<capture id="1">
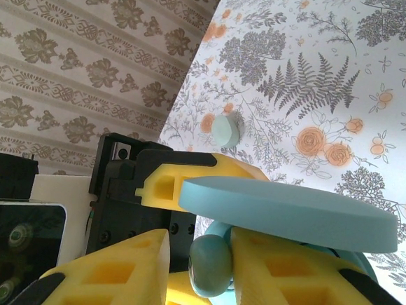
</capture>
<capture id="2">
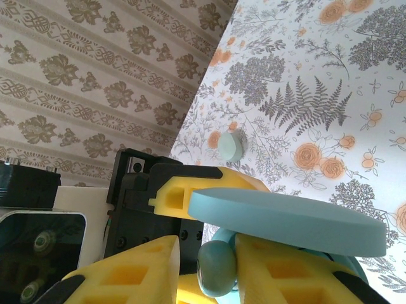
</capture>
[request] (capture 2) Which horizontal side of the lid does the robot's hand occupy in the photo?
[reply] left
